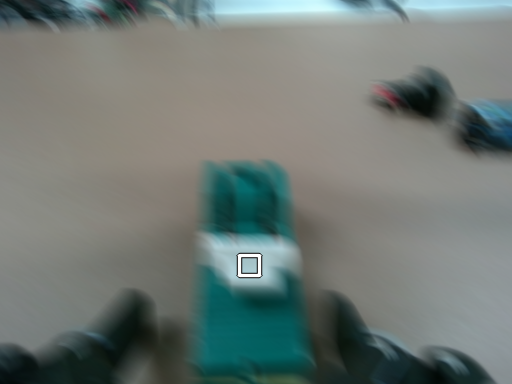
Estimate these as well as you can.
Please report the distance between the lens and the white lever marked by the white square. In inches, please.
roughly 5.1 inches
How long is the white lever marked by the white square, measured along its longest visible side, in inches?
roughly 1.5 inches
